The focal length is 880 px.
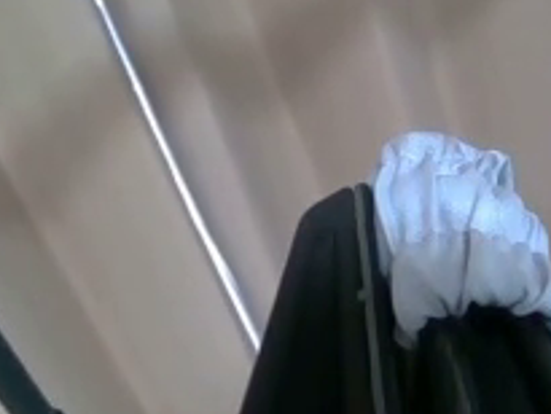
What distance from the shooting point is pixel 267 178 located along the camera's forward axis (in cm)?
73.8

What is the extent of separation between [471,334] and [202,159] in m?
0.62

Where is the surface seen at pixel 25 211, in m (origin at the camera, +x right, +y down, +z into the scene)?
(-0.189, 0.003, 0.676)

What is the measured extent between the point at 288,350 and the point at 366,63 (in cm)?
64.9

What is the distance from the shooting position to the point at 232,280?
2.523 feet

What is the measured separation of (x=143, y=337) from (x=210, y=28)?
0.28 metres

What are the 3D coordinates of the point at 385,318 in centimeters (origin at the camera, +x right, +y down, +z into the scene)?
(1.1, 1.1, 9.0)

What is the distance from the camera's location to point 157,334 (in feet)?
2.54

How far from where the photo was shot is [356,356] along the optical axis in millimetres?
86

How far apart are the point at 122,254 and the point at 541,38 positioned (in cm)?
40.9

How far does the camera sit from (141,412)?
809mm

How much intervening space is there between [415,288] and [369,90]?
2.145 ft

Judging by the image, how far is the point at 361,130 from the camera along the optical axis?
748mm

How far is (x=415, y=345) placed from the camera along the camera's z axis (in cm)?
8.9

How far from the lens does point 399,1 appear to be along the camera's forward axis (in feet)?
2.31

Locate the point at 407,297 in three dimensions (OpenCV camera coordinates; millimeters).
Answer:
(13, 9, 89)

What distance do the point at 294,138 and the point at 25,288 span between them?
0.25m

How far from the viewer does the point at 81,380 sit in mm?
758
